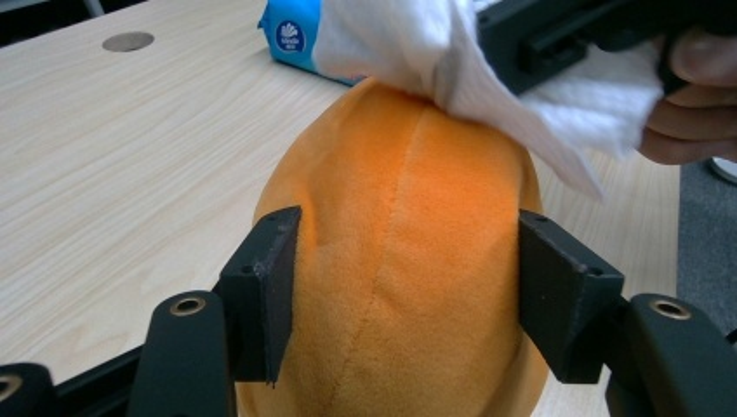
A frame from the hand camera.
Input: Guess how far the wipe near (452, 72) is from the lens.
Output: 9.3 centimetres from the camera.
Input: Work out whether the spot at (132, 52) or the spot at (451, 270) is the more distant one.
Output: Farther: the spot at (132, 52)
Input: What's the camera depth reading for the spot at (489, 96)?
Output: Approximately 9.6 centimetres.
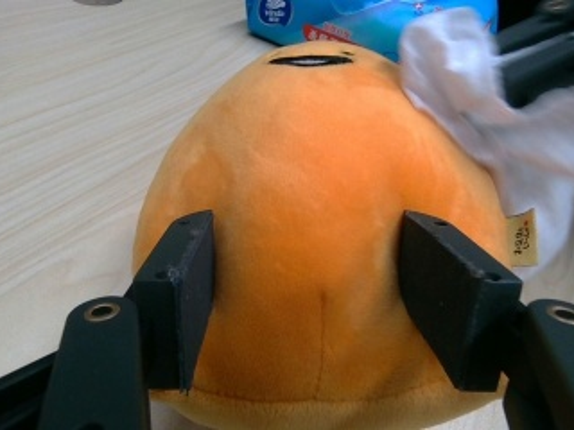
Input: Guess how far the white quilted cloth near (521, 115) is from the lens.
Output: 11.8 centimetres from the camera.
Input: Work out whether the spot at (22, 244) or the orange egg-shaped plush toy near (305, 153) is the more distant one.
Output: Farther: the spot at (22, 244)
Input: What's the camera depth reading for the spot at (366, 368)?
Output: Approximately 8.9 centimetres.
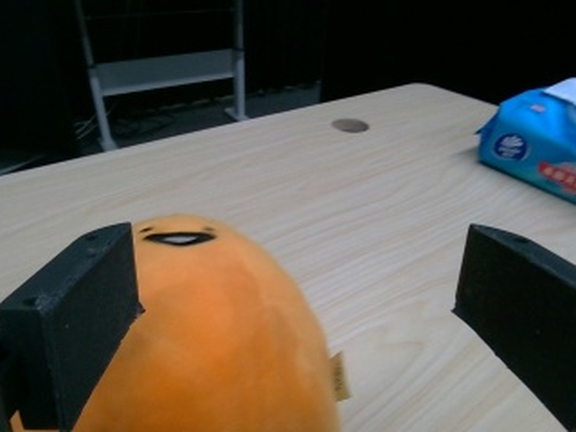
Input: Guess how far the blue tissue pack near (575, 162) is from the lens.
Output: 37.6 centimetres from the camera.
Input: Work out whether the spot at (71, 368) or the spot at (423, 198) is the more distant one.
Output: Farther: the spot at (423, 198)
Input: What's the camera depth reading for the spot at (355, 283)?
Output: Approximately 29.0 centimetres.
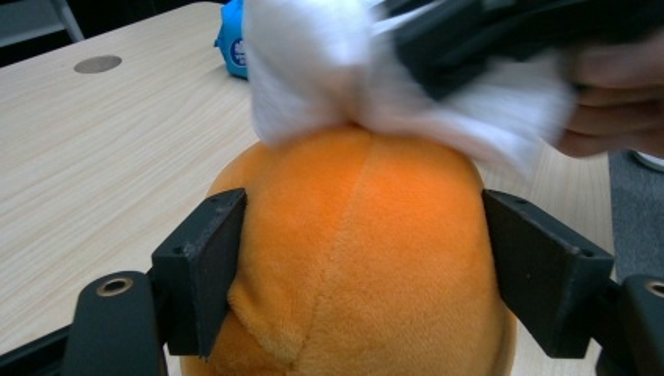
Input: Guess how far the spot at (348, 97) is from the lens.
Output: 8.8 centimetres from the camera.
Input: Work out whether the orange plush ball near (353, 253) or the spot at (526, 115) is the more distant one.
Output: Farther: the spot at (526, 115)
Input: What's the camera depth reading for the spot at (381, 86)?
Output: Approximately 8.6 centimetres.
